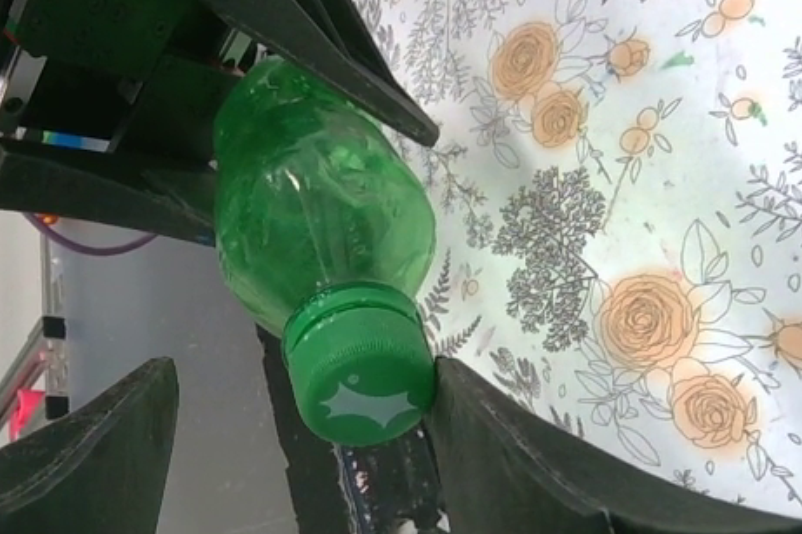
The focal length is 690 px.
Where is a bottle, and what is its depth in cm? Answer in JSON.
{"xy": [327, 239], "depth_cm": 16.4}
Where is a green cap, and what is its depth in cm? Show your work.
Position in the image: (354, 343)
Endpoints: (341, 287), (380, 442)
Apparent span = sqrt((380 - 341)**2 + (442 - 287)**2) = 160 px
Physical span ~ 3.4 cm
Distance from the camera = focal length * physical span / apparent span = 690 * 3.4 / 160 = 14.7 cm
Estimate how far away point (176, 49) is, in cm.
24.2
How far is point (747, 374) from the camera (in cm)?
24.1
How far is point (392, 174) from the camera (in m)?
0.18
